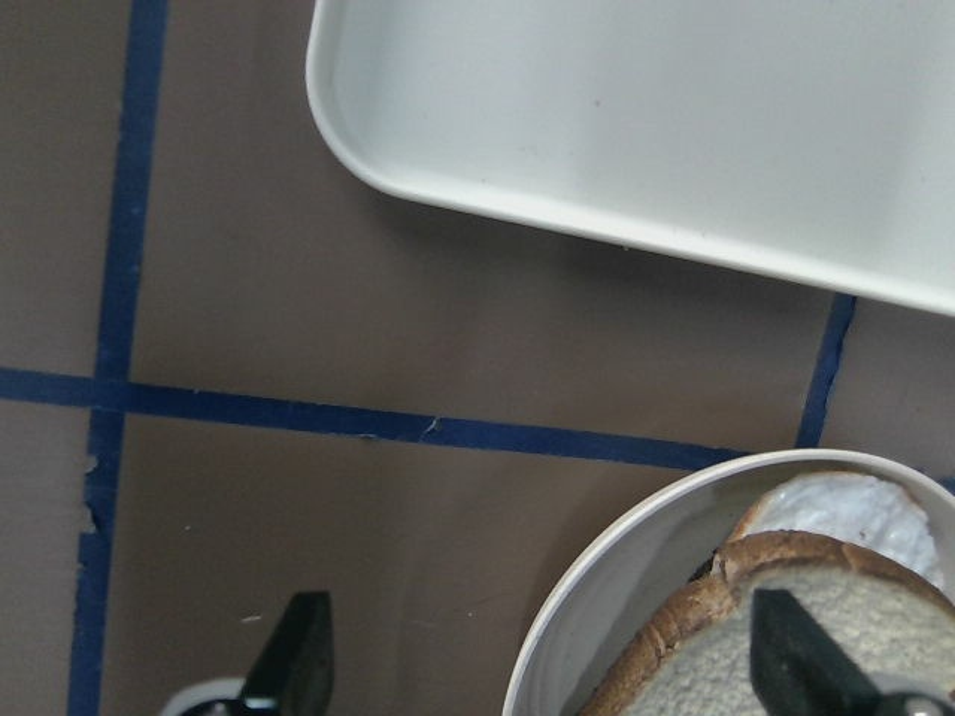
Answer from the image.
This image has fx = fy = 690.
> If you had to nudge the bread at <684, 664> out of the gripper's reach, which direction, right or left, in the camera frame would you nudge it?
Right.
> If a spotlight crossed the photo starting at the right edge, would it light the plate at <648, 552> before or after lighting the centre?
Before.
